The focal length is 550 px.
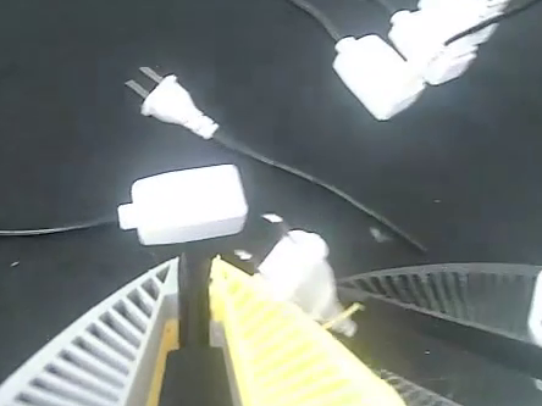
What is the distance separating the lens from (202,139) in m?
0.315

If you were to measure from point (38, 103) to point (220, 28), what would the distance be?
0.135 meters

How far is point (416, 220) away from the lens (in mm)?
317

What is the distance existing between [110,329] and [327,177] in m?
0.232

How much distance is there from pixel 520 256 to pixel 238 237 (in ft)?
0.524

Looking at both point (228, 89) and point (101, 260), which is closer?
point (101, 260)

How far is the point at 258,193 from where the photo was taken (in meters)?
0.302

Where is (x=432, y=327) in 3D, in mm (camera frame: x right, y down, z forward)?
(47, 36, 164)

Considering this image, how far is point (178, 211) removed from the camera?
10.29 inches

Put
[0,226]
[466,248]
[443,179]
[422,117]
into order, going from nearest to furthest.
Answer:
1. [0,226]
2. [466,248]
3. [443,179]
4. [422,117]

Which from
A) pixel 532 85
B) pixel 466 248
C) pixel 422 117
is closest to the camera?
pixel 466 248

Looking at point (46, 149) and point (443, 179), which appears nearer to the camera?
point (46, 149)

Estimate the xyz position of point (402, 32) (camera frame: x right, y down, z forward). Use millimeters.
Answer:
(89, -116, 382)

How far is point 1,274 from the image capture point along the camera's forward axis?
24.3 cm

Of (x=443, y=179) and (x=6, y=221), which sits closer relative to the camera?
(x=6, y=221)

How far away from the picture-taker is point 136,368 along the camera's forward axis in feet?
0.307

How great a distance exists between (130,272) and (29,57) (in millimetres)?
155

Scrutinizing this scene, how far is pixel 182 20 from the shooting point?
372mm

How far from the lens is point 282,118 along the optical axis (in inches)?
13.35

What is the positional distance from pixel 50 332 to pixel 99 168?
0.091 meters

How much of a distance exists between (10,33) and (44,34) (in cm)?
2.0

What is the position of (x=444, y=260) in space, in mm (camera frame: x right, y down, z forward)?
(93, 31, 305)

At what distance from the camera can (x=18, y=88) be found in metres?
0.306
